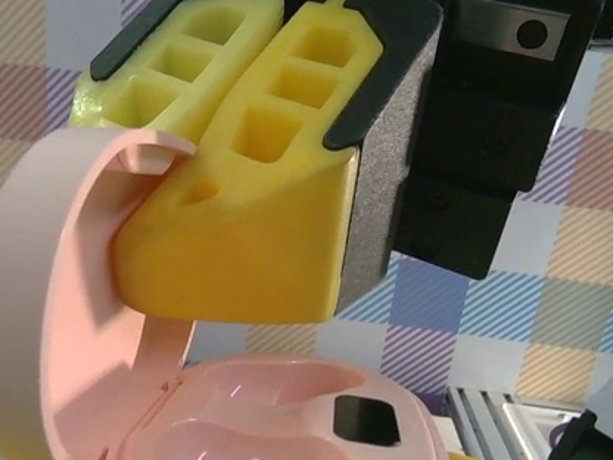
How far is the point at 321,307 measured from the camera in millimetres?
93

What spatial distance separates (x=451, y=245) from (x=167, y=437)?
9.3 centimetres

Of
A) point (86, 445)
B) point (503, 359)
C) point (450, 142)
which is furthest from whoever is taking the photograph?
point (503, 359)

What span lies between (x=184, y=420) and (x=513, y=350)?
0.72m

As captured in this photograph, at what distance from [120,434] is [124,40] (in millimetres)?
70

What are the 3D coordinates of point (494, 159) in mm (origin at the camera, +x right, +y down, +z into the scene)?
(43, -16, 135)

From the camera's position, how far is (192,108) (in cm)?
9.4

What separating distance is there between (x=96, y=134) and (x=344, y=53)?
4.9cm

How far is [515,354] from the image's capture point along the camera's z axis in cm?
73.5

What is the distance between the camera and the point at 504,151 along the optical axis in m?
0.13

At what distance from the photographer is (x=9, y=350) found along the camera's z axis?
0.06 meters

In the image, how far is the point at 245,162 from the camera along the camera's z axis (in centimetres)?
8.4

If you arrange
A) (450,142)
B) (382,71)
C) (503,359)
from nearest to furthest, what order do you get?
(382,71)
(450,142)
(503,359)

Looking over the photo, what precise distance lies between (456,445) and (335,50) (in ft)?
1.96

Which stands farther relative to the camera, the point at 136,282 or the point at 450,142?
the point at 450,142

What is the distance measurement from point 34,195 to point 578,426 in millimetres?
430

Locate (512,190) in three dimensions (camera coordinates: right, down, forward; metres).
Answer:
(0.047, -0.009, 0.137)

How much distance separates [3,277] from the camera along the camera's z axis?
6.1cm

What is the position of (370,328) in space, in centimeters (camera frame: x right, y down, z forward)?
(8.0, 12.4, 73.1)

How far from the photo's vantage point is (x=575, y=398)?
0.75m

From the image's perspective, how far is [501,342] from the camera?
28.80 inches

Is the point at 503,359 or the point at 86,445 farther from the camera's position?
the point at 503,359

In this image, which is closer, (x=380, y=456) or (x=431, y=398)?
(x=380, y=456)
